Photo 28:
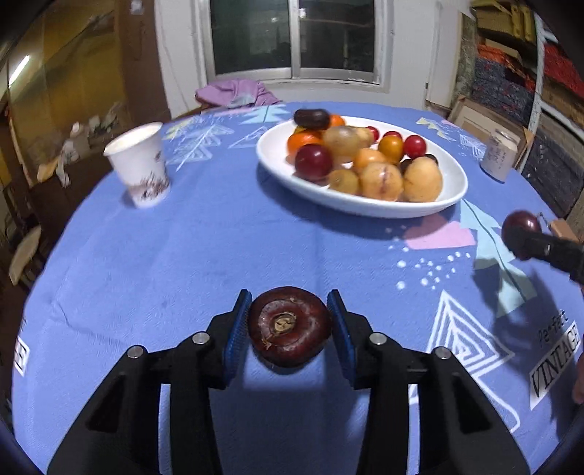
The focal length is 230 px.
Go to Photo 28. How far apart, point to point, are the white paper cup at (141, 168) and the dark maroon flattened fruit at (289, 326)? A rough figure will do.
Approx. 218 millimeters

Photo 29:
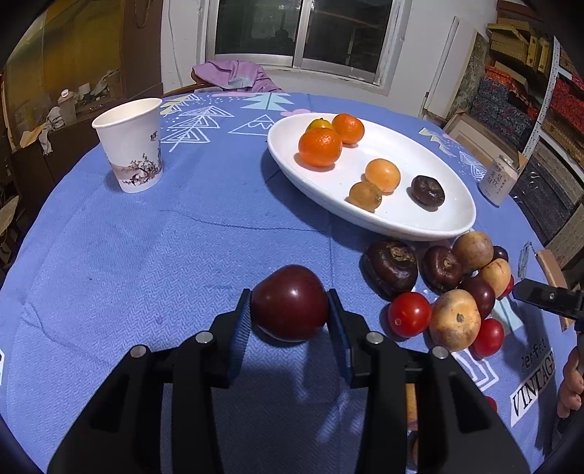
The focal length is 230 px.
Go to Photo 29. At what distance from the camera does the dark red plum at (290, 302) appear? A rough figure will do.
Approx. 98 millimeters

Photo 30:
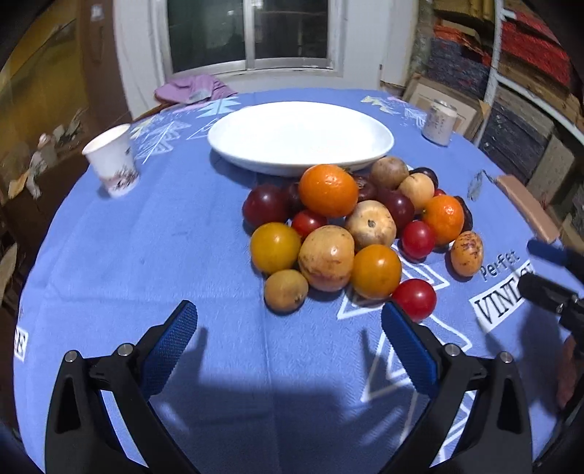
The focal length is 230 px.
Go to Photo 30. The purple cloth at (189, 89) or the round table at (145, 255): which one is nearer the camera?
The round table

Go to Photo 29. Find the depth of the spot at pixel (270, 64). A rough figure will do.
Approx. 1070 millimeters

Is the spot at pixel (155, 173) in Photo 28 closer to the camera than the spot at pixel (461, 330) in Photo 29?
Nope

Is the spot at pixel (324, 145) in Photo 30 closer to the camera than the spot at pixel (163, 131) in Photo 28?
Yep

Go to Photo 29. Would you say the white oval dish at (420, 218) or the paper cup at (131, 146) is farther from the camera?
The white oval dish

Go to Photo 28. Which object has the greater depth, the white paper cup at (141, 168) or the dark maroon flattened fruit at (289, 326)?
The white paper cup

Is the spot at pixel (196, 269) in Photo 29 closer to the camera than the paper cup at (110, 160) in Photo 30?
Yep

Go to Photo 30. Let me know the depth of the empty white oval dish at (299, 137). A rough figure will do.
Approx. 318 millimeters

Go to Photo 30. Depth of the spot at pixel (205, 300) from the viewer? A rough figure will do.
Approx. 153 millimeters

